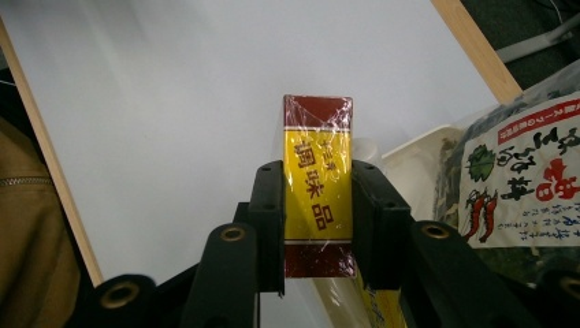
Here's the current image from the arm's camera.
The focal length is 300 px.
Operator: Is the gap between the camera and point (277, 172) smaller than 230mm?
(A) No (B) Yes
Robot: (B)
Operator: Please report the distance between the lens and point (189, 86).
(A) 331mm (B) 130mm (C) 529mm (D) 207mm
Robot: (A)
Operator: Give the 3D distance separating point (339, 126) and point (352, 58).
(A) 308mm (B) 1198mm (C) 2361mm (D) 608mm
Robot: (A)
